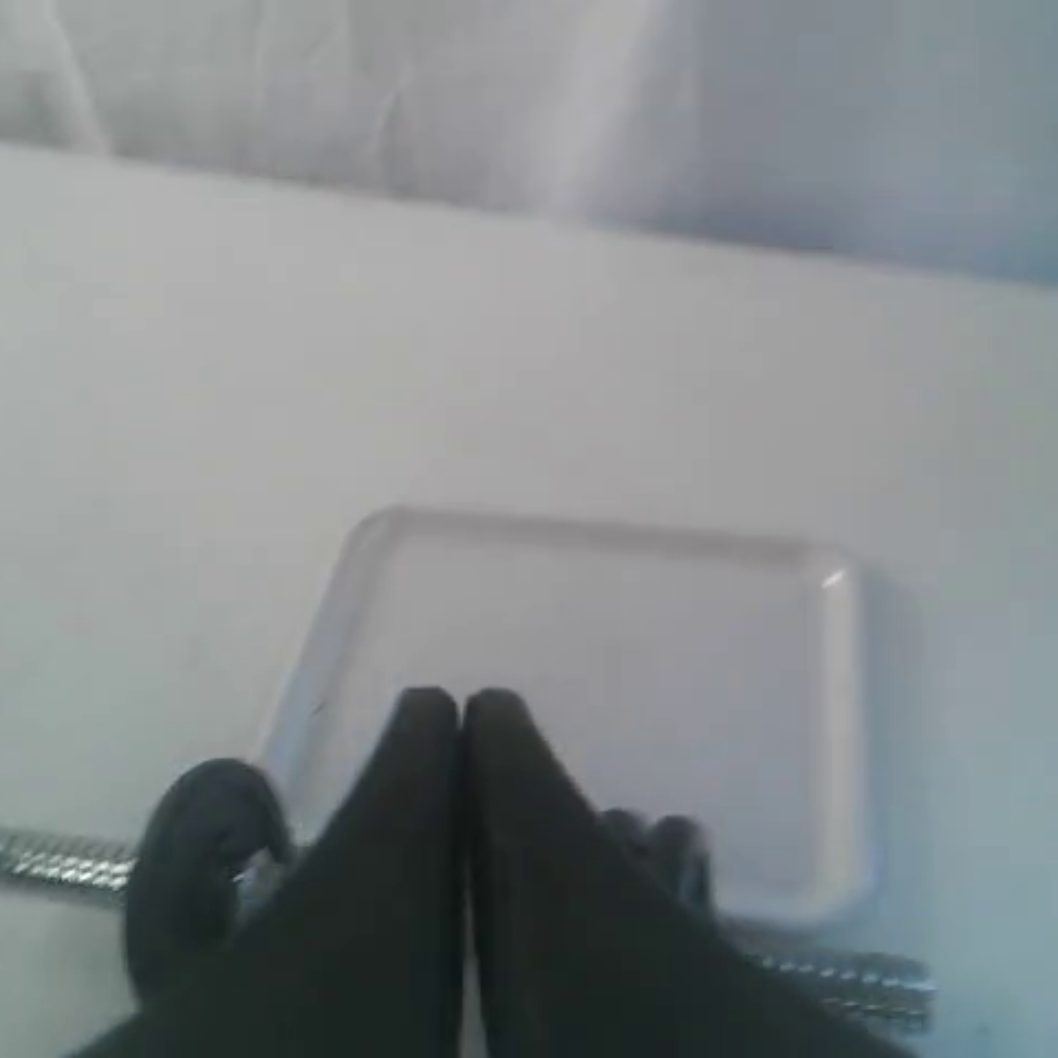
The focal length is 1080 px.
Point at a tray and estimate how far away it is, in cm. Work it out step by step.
Location: (622, 640)
Endpoints: (302, 648), (866, 747)
Size in pixels = √((866 - 302)² + (747 - 648)²) = 573 px
Actual size ≈ 26.6 cm
Distance = focal length × actual size / size in pixels = 1080 × 26.6 / 573 = 50.1 cm
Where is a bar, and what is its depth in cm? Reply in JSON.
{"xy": [51, 862], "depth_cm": 47.1}
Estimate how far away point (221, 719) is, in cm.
52.2
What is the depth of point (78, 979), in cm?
44.2
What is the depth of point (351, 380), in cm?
68.8
